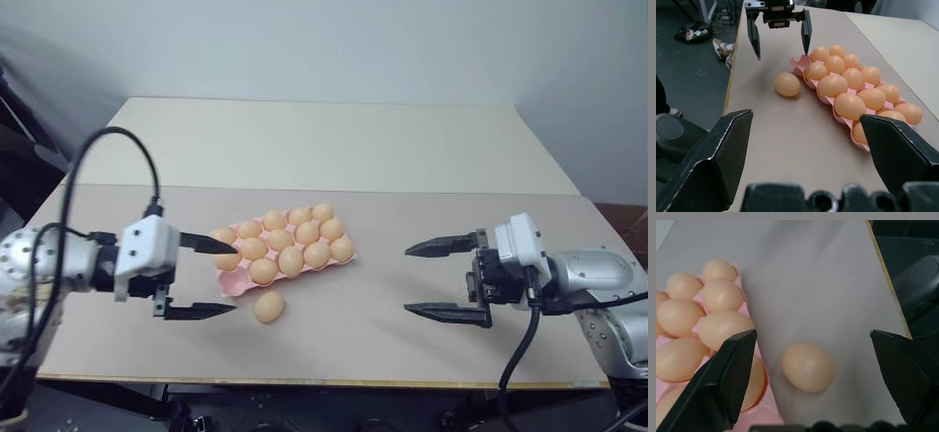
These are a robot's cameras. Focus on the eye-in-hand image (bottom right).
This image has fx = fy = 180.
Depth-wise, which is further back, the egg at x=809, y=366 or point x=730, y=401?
egg at x=809, y=366
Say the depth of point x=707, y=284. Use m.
0.173
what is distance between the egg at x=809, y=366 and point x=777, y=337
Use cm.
6.3
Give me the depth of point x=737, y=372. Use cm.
7.2
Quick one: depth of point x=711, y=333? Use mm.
138
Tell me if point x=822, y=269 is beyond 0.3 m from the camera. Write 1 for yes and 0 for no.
0
